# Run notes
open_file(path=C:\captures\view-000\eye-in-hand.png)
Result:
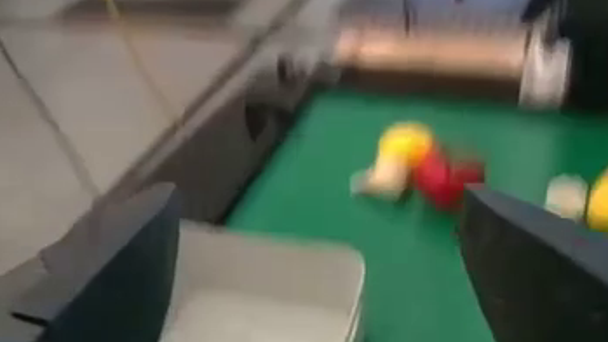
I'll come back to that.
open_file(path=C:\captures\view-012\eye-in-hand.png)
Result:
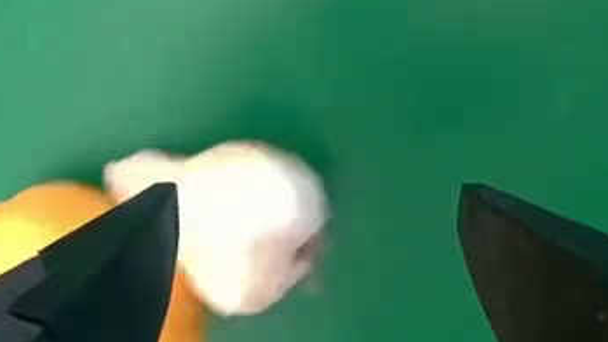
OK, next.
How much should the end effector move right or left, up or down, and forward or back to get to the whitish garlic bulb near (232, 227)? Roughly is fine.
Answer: 2 cm left; 2 cm down; 3 cm forward
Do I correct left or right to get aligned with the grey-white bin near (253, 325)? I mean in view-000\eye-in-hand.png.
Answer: Left
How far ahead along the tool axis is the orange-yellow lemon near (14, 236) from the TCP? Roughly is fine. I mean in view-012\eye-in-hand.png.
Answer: 3 cm
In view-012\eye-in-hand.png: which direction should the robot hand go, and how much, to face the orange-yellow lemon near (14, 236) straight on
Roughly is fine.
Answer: 8 cm left; 3 cm down
